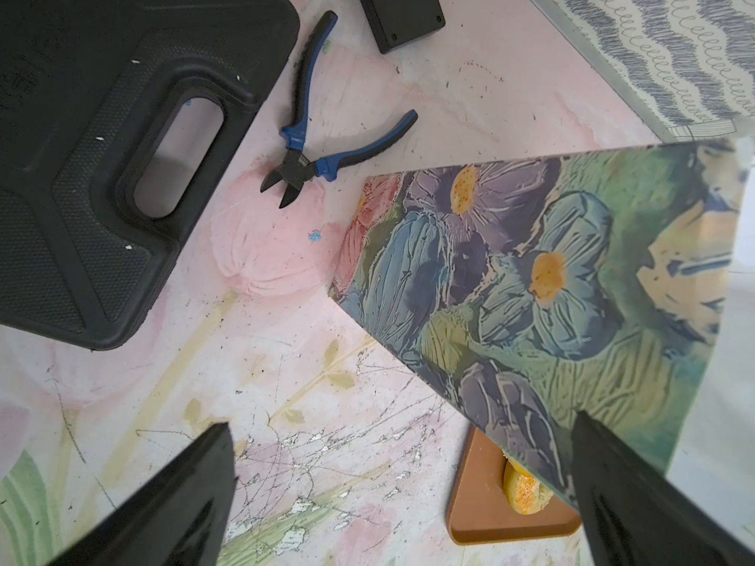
How far left or right should I steer the arm to line up with the black case at (67,37)? Tell me briefly.
0.171 m to the left, more or less.
What's the approach-axis offset to the black case at (67,37) from the fingertips? Tell me briefly.
Close to 0.141 m.
In its own camera frame, must the tool tip rise or drop to point straight at the black case at (67,37)? Answer in a sentence.
It's up.
